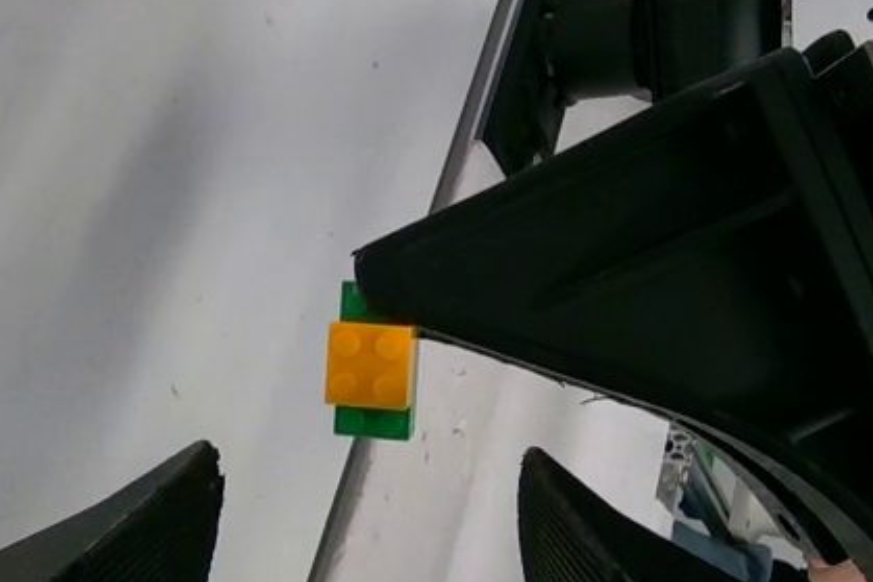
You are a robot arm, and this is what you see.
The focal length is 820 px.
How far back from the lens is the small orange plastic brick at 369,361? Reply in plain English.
The small orange plastic brick at 369,361 lies at roughly 0.155 metres from the camera.
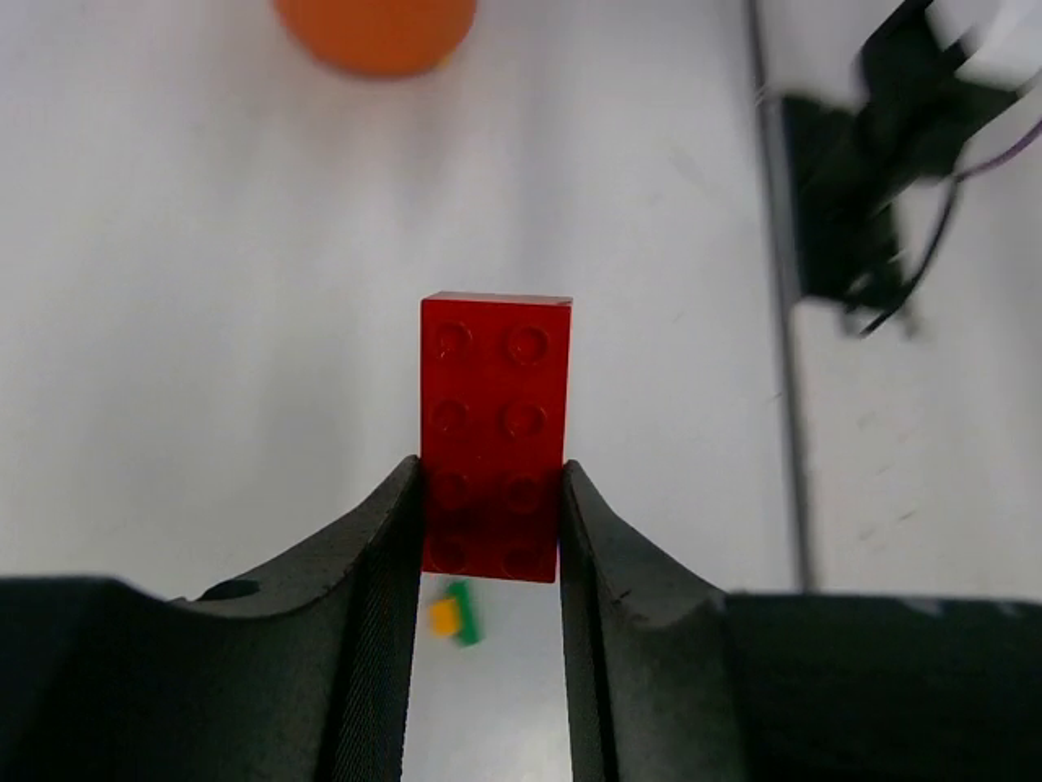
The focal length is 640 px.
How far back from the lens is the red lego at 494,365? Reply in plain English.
The red lego at 494,365 lies at roughly 0.133 metres from the camera.
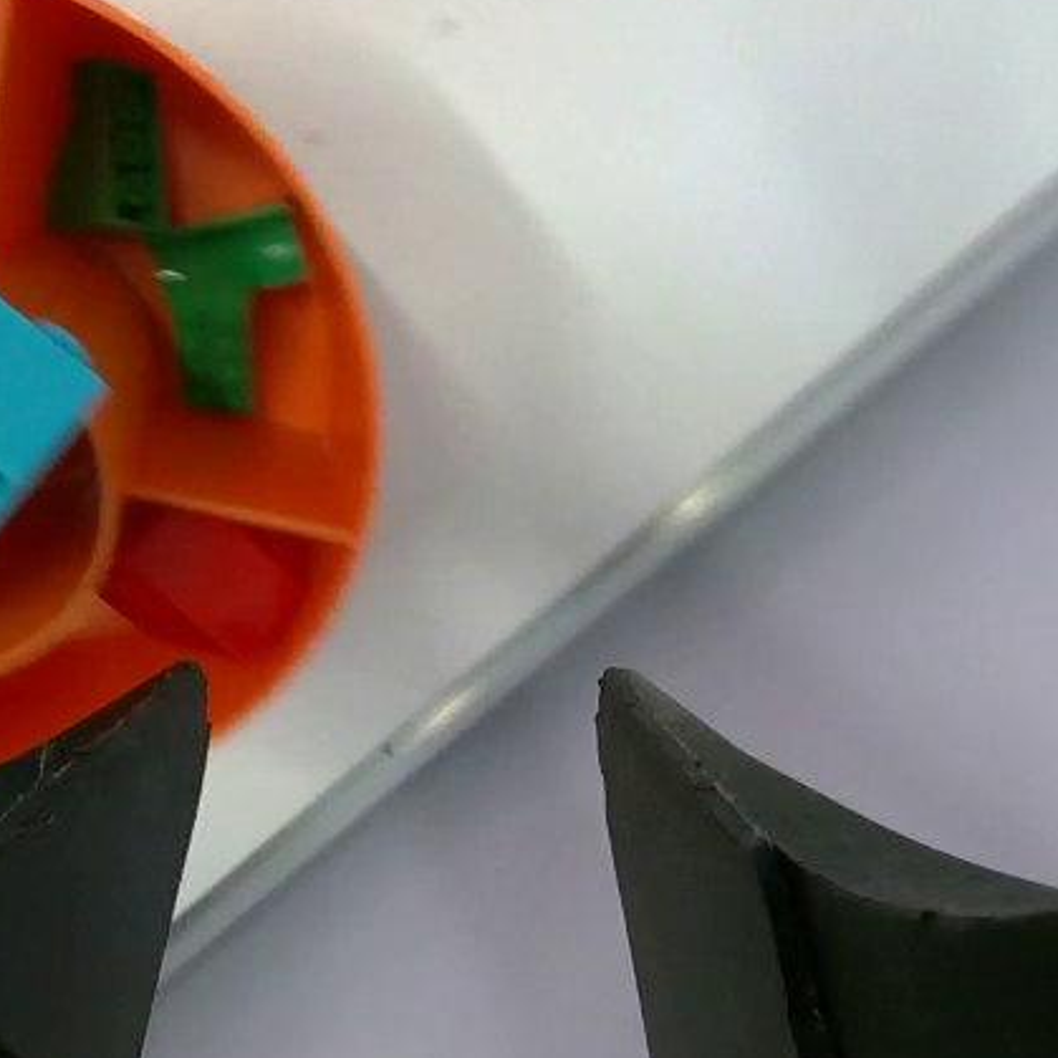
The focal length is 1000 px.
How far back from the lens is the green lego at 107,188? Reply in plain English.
The green lego at 107,188 lies at roughly 0.196 metres from the camera.
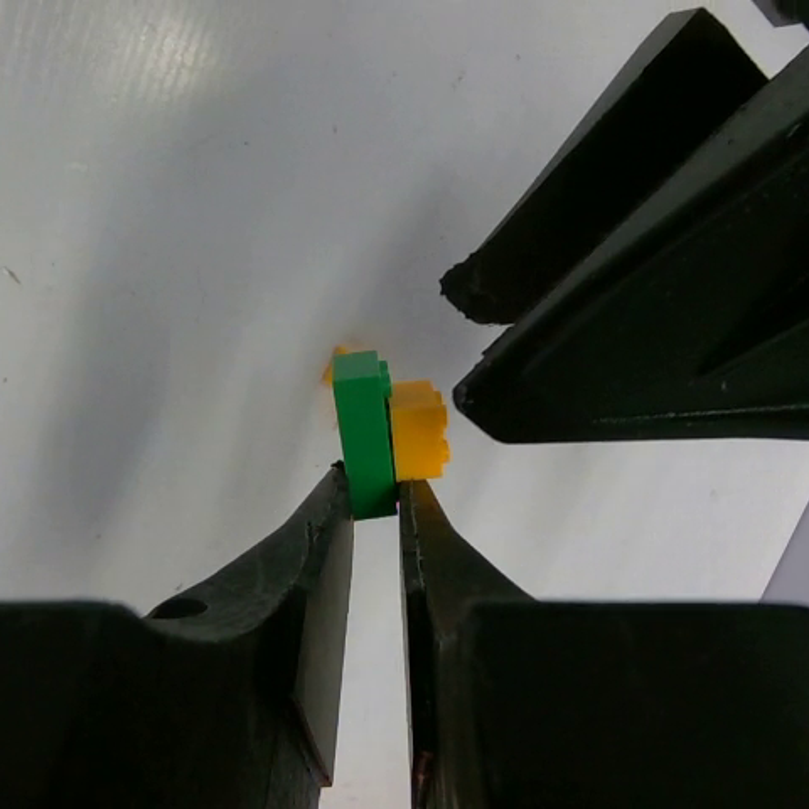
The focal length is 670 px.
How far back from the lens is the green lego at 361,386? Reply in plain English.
The green lego at 361,386 lies at roughly 0.127 metres from the camera.
